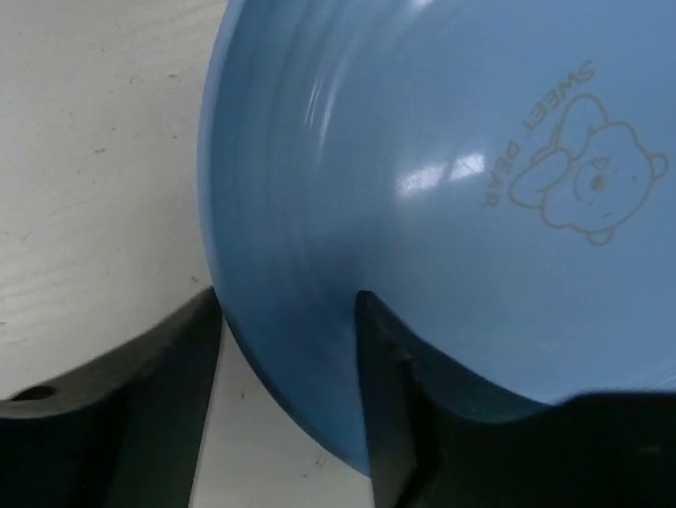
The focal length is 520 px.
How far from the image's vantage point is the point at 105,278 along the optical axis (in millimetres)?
150

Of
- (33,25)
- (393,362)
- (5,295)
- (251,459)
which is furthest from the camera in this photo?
(251,459)

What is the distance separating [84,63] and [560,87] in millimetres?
124

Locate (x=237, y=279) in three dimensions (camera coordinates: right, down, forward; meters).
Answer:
(-0.026, 0.007, 0.131)

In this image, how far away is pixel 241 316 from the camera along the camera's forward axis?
133 millimetres

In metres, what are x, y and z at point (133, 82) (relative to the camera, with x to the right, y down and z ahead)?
(-0.054, -0.045, 0.131)

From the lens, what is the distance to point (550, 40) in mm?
131

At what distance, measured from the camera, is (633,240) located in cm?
15.2

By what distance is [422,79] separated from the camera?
13.2 cm

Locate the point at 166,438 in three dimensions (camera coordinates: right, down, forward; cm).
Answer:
(-3.1, 3.4, 9.3)

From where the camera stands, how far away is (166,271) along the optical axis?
0.151 m

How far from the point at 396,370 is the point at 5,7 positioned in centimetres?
12.8

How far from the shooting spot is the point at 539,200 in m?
0.146

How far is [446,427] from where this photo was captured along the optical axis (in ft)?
0.189

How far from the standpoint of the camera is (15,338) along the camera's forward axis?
0.155 m

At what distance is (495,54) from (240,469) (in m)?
0.155

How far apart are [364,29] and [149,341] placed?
3.45 inches

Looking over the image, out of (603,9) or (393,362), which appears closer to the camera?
(393,362)

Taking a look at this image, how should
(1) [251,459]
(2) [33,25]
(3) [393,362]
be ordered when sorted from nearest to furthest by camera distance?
(3) [393,362], (2) [33,25], (1) [251,459]

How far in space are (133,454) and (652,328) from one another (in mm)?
153

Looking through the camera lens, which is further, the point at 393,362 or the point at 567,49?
the point at 567,49

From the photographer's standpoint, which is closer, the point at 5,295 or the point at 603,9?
the point at 603,9
